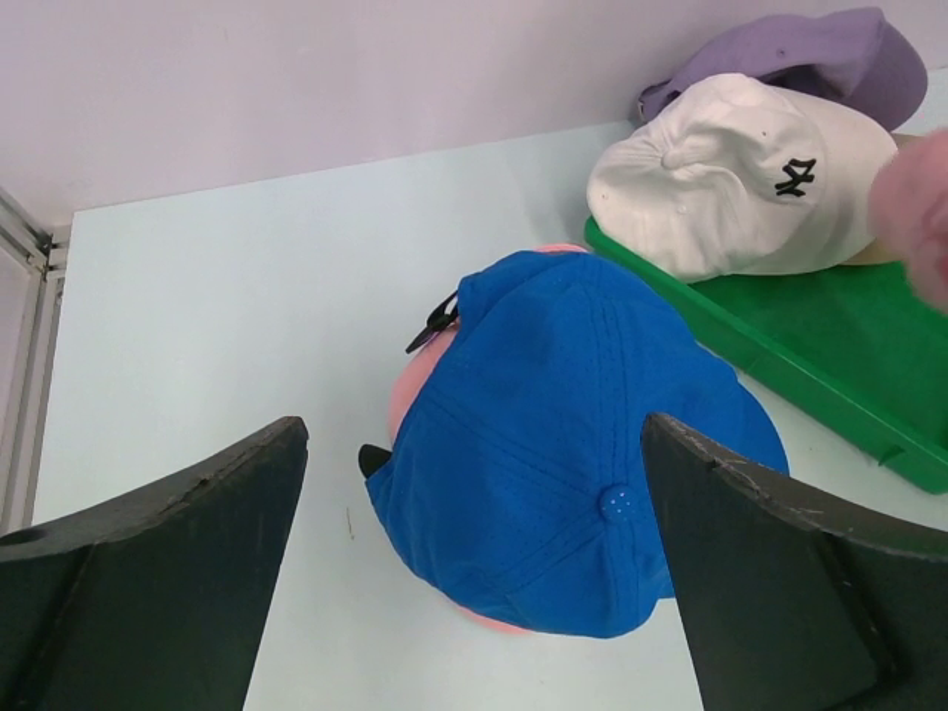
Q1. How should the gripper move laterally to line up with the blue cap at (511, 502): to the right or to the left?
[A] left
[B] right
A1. B

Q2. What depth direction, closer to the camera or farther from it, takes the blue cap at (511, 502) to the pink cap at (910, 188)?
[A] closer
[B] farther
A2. B

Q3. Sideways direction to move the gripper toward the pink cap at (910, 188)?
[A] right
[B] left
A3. A

